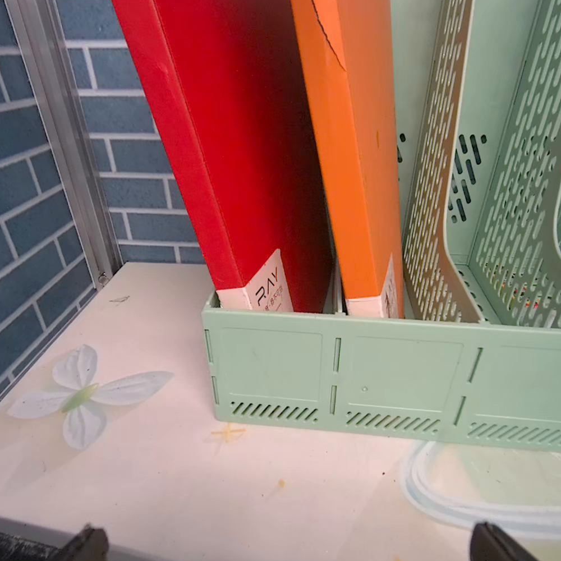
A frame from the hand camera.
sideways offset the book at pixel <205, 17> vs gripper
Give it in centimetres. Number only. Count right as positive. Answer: -4.2
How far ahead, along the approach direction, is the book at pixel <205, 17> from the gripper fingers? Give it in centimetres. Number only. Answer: 17.1
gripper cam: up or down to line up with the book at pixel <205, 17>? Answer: up
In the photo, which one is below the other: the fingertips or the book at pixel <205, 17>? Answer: the fingertips
